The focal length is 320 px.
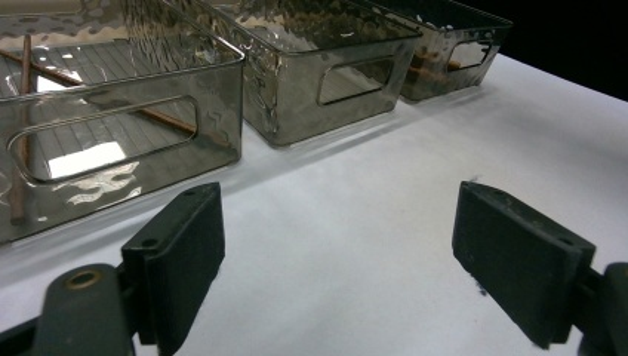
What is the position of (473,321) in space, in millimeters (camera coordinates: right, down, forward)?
(83, 74, 166)

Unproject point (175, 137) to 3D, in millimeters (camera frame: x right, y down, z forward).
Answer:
(-105, -31, 243)

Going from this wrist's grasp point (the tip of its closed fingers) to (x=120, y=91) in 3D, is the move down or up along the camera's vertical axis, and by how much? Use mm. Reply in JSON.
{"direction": "up", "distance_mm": 48}

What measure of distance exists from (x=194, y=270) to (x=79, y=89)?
0.11 meters

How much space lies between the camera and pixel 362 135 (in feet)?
0.94

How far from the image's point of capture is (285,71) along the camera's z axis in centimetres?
20.9

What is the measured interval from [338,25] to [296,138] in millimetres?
193

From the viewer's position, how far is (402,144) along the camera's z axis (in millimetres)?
285

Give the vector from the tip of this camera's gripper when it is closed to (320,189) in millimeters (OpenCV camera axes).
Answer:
(-5, 0, 113)

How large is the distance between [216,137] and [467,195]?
0.16 m

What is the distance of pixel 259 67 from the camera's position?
0.734 feet

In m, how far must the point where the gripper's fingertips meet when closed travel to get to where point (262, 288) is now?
0.08

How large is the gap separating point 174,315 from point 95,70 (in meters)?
0.33

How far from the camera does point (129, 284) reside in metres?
0.07

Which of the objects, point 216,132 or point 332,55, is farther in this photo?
point 332,55

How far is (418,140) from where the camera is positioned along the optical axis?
0.29 metres

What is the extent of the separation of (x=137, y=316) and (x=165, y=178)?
147 mm

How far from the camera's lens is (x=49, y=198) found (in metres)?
0.16

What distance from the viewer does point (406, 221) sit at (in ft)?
0.70

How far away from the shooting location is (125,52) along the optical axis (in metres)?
0.34

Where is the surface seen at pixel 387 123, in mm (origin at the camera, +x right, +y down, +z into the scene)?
(71, -52, 309)

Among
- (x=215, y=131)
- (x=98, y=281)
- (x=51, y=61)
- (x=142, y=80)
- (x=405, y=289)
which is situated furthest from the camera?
(x=51, y=61)

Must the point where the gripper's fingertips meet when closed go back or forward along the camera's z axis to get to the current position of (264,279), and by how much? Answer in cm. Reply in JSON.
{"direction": "forward", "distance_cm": 5.4}

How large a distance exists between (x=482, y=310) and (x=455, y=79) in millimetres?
275

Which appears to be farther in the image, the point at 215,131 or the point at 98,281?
the point at 215,131

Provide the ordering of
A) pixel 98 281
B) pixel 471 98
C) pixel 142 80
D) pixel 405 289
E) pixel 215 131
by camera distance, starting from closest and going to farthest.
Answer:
pixel 98 281 < pixel 142 80 < pixel 405 289 < pixel 215 131 < pixel 471 98

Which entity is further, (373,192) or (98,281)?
(373,192)
